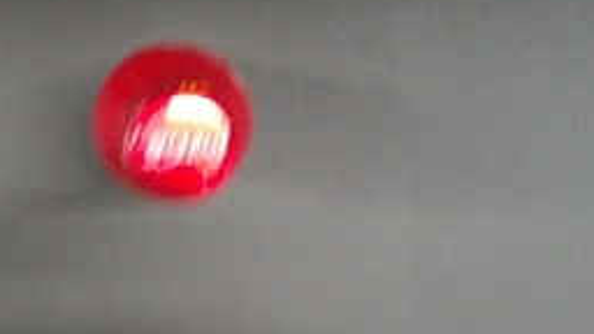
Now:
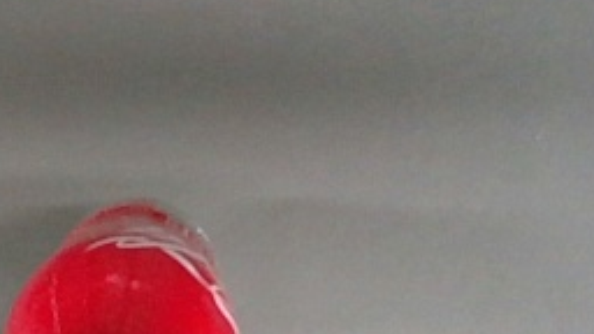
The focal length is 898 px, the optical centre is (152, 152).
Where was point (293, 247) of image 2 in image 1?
hidden
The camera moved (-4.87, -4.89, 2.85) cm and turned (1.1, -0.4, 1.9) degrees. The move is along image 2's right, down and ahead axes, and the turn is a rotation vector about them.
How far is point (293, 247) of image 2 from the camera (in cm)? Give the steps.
In image 1: hidden, so can't triangulate
Estimated depth ≈ 36.6 cm
